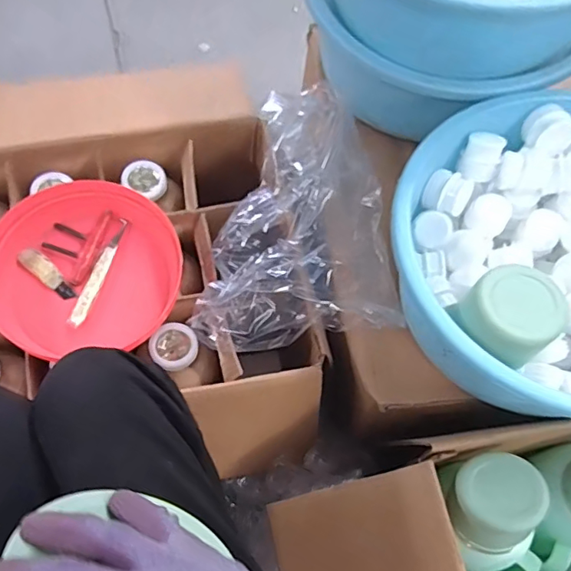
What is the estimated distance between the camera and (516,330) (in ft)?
1.590

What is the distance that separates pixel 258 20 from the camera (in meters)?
1.298

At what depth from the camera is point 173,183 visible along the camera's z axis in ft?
2.481

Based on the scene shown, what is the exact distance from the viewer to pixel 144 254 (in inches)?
25.50

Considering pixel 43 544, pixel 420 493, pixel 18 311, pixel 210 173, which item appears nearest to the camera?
pixel 43 544

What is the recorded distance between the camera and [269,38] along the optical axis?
4.178 feet

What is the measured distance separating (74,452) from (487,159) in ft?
1.704

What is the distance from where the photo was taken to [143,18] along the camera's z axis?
1207 mm

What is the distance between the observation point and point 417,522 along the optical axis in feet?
1.592

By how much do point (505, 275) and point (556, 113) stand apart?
0.222 m

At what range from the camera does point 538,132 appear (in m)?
0.620

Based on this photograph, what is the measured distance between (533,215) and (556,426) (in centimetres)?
23.2

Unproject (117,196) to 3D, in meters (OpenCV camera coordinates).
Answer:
(-0.217, -0.105, 0.671)

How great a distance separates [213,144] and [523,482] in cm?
57.4

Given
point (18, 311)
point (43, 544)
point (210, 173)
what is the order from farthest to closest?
point (210, 173) > point (18, 311) > point (43, 544)

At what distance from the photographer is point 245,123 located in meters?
0.777

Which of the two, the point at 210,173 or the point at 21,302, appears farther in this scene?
the point at 210,173

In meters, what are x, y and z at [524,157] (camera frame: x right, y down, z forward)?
(0.244, -0.121, 0.609)

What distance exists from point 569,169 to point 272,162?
0.334 meters

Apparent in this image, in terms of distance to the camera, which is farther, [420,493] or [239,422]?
[239,422]

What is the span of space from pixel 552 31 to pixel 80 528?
62.9cm

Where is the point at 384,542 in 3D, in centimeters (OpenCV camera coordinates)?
(10.0, 26.5, 49.3)

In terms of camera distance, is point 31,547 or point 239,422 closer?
point 31,547
